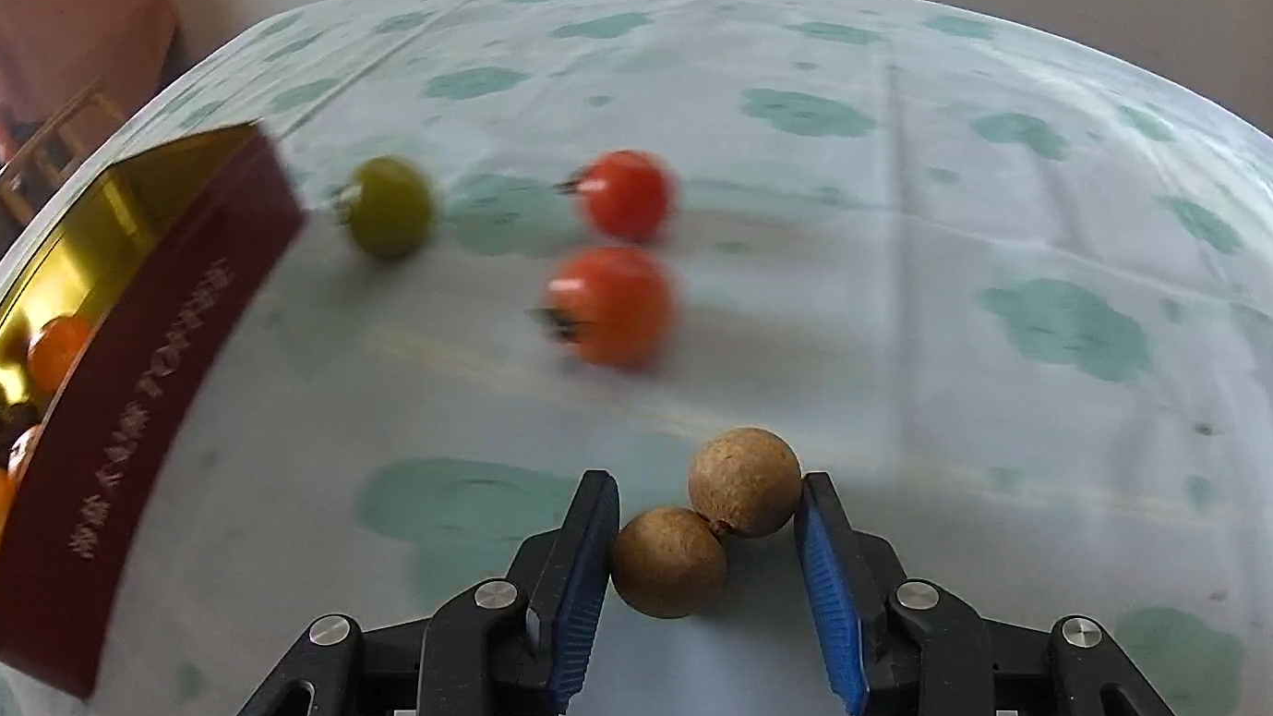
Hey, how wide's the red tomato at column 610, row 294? My estimate is 3.2 cm.
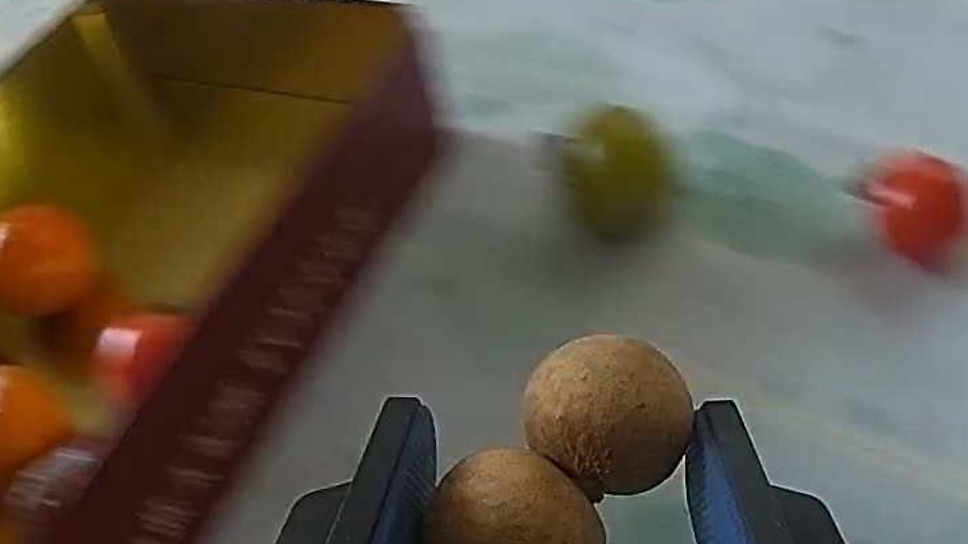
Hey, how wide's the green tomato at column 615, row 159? My estimate is 3.0 cm.
